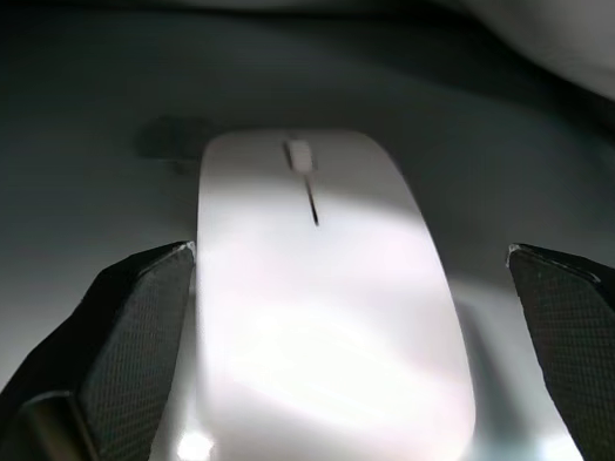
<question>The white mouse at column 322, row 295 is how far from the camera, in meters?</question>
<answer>0.09 meters</answer>
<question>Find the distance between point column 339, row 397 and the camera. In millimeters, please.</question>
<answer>81 millimeters</answer>
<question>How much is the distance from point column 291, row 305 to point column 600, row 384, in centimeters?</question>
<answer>5 centimeters</answer>
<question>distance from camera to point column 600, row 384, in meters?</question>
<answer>0.07 meters</answer>
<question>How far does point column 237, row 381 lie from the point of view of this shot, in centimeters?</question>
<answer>8 centimeters</answer>
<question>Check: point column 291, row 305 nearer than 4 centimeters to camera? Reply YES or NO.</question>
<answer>NO</answer>
